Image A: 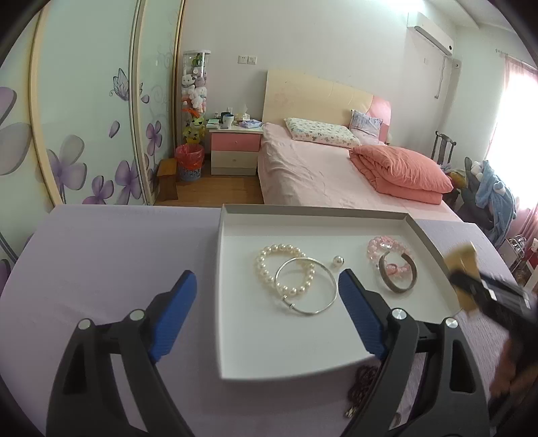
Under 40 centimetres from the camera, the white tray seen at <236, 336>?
Yes.
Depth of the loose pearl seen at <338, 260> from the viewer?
24.5 centimetres.
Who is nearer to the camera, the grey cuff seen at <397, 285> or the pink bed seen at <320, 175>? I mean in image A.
The grey cuff.
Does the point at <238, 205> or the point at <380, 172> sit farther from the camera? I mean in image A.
The point at <380, 172>.
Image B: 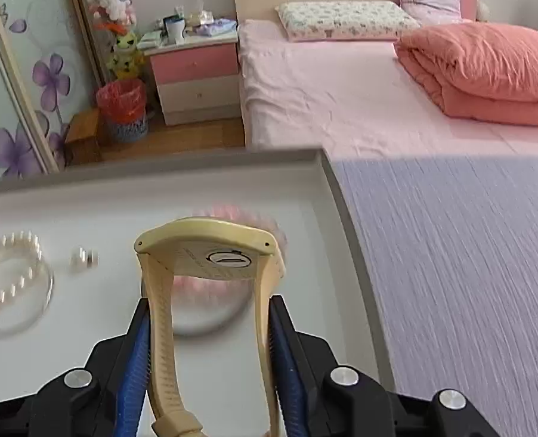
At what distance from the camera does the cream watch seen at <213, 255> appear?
11.4 centimetres.
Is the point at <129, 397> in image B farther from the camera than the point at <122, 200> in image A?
No.
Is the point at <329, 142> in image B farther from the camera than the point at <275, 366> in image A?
Yes.
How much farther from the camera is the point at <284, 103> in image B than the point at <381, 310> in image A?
101.3 centimetres.
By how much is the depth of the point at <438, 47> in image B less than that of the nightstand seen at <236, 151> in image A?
78.3 centimetres.
